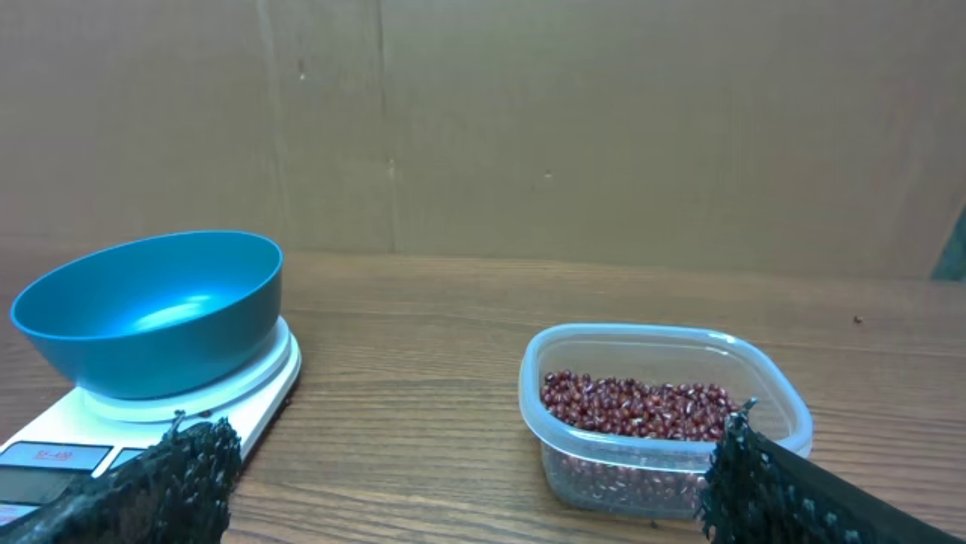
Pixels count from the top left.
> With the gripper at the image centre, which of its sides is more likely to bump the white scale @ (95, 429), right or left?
left
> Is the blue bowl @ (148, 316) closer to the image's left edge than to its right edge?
yes
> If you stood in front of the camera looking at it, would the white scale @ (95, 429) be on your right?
yes
